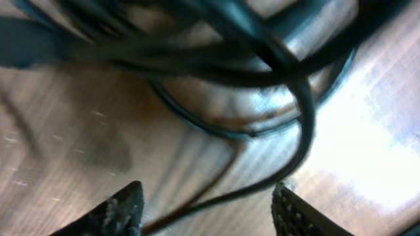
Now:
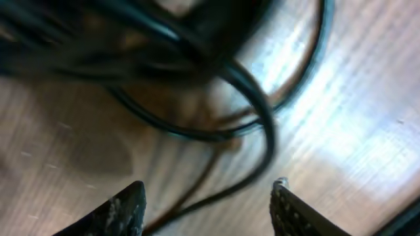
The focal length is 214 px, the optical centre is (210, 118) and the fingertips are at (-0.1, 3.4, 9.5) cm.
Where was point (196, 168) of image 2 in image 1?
[216, 165]
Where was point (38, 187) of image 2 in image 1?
[63, 170]
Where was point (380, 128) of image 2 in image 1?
[397, 142]
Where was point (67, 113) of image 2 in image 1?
[102, 101]
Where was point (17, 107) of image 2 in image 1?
[56, 92]
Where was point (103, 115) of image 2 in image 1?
[136, 105]
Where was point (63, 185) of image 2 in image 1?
[87, 171]
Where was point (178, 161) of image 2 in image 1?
[200, 156]
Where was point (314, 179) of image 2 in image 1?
[327, 186]
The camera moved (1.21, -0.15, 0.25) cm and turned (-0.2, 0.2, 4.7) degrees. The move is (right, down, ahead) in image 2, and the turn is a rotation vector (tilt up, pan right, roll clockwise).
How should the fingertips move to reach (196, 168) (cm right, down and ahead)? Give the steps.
Same point in image 1: (216, 165)
Lens distortion: small
Corrected for the turn = (216, 165) rotated by (0.2, -0.2, -4.7) degrees = (219, 164)
Shift in x = 219 - 196 = 23 px
Pixels from centre = 219 - 210 = 9 px
Depth = (focal length * move right - pixels from centre * move ahead) / shift = (214 * 1.21 - 9 * 0.25) / 23 = (258.94 - 2.25) / 23 = 256.69 / 23 = 11.2 cm
Right of the camera = (x - centre x) * depth / focal length = (196 - 210) * 11.2 / 214 = -0.7 cm
Down from the camera = (y - centre y) * depth / focal length = (168 - 118) * 11.2 / 214 = 2.6 cm
Offset = (right, down, depth) - fingertips = (-0.7, 2.6, 11.2) - (-0.1, 3.4, 9.5) = (-0.6, -0.8, 1.7) cm
Between the fingers? no
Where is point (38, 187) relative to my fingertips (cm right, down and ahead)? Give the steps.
Same point in image 1: (63, 170)
Lens distortion: small
Corrected for the turn = (63, 170) rotated by (0.2, -0.2, -4.7) degrees = (67, 181)
Shift in x = 67 - 38 = 29 px
Pixels from centre = 67 - 210 = -143 px
Depth = (focal length * move right - pixels from centre * move ahead) / shift = (214 * 1.21 - (-143) * 0.25) / 29 = (258.94 - (-35.75)) / 29 = 294.69 / 29 = 10.2 cm
Right of the camera = (x - centre x) * depth / focal length = (38 - 210) * 10.2 / 214 = -8.2 cm
Down from the camera = (y - centre y) * depth / focal length = (187 - 118) * 10.2 / 214 = 3.3 cm
Offset = (right, down, depth) - fingertips = (-8.2, 3.3, 10.2) - (-0.1, 3.4, 9.5) = (-8.1, -0.1, 0.7) cm
Between the fingers? no
